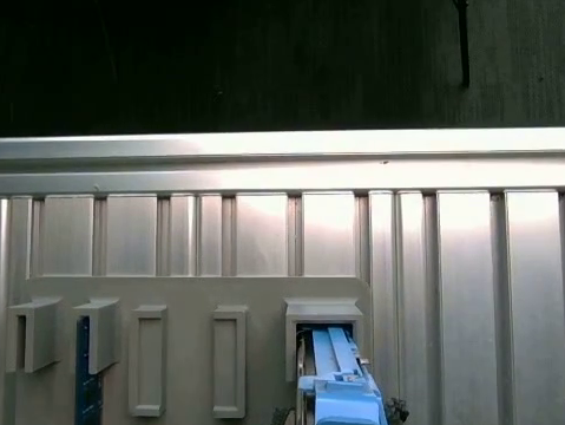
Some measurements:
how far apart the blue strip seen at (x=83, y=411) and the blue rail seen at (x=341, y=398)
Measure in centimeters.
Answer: 18.3 centimetres.
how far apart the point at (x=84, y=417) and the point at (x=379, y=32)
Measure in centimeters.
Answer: 103.4 centimetres.
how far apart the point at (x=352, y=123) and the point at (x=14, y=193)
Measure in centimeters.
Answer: 87.9 centimetres.
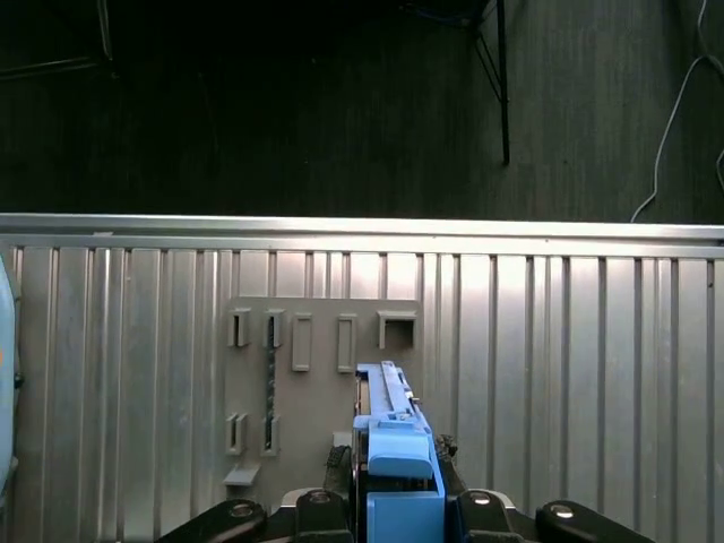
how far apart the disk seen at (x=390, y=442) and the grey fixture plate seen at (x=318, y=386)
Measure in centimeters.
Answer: 35.0 centimetres.
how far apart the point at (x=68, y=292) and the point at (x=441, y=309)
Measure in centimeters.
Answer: 40.3 centimetres.
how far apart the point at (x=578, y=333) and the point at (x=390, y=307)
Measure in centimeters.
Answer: 20.5 centimetres.
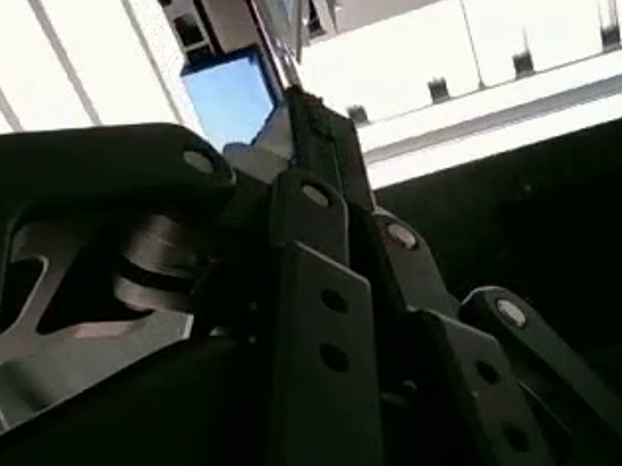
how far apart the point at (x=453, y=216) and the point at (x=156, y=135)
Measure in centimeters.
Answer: 128.5 centimetres.
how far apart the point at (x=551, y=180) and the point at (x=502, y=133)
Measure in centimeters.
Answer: 100.7 centimetres.
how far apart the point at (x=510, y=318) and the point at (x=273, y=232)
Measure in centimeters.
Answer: 3.8 centimetres.
